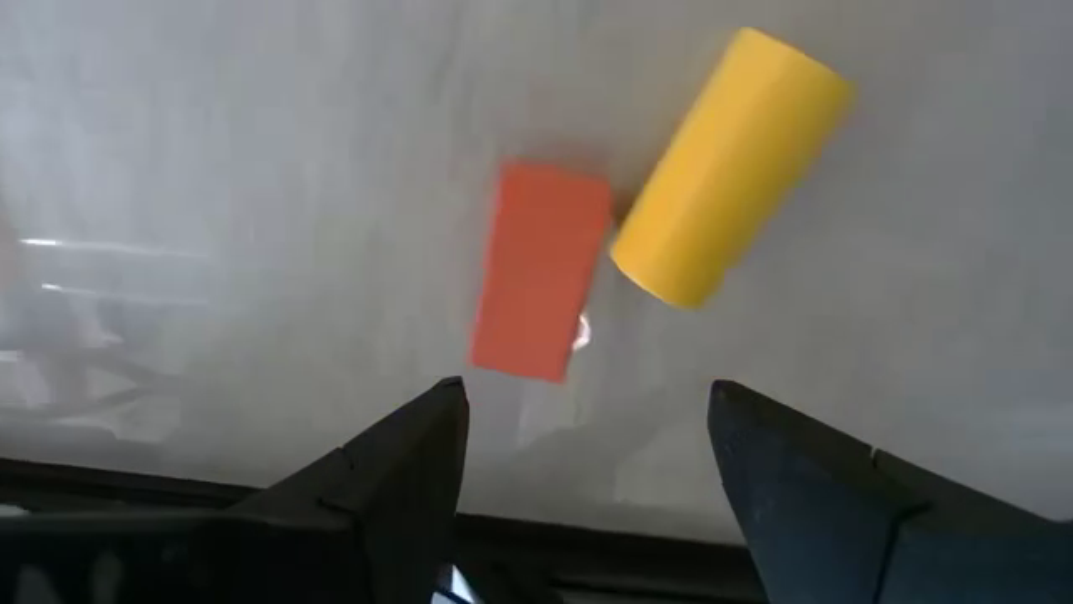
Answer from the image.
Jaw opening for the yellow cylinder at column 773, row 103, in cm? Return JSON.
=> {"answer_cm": 2.9}
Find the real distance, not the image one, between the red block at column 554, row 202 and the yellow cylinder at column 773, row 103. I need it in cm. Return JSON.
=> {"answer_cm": 5.4}
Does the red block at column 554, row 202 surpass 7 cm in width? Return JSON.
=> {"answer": false}
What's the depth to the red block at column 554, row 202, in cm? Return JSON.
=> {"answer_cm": 13.6}
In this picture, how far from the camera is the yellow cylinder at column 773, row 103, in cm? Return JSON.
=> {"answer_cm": 11.5}
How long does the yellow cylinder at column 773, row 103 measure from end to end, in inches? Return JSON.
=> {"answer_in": 2.4}
